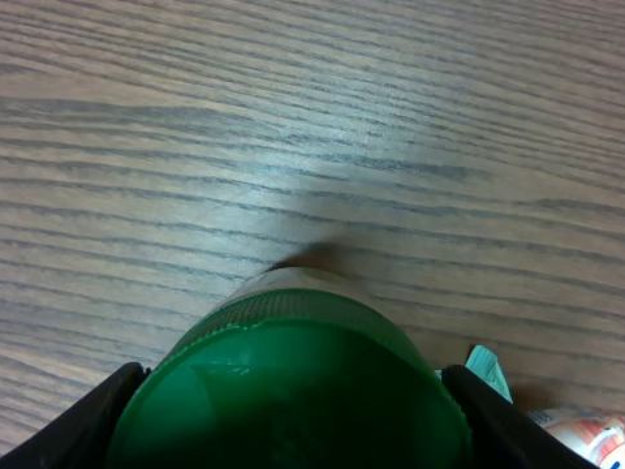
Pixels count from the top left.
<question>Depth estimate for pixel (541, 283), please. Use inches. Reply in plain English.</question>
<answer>The camera sees pixel (541, 283) at a depth of 6.7 inches.</answer>
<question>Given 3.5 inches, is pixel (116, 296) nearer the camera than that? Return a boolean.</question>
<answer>False</answer>
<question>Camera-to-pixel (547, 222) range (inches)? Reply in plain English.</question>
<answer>Along the camera's viewing axis, pixel (547, 222) is 6.6 inches out.</answer>
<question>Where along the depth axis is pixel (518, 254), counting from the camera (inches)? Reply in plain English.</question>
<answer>As far as I can tell, pixel (518, 254) is 6.7 inches from the camera.</answer>
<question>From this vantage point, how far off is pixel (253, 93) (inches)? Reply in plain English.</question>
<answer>In this image, the depth of pixel (253, 93) is roughly 6.7 inches.</answer>
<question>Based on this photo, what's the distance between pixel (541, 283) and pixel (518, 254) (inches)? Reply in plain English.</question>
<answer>The vector from pixel (541, 283) to pixel (518, 254) has a length of 0.6 inches.</answer>
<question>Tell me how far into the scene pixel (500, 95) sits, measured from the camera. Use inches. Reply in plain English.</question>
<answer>The distance from the camera to pixel (500, 95) is 6.5 inches.</answer>
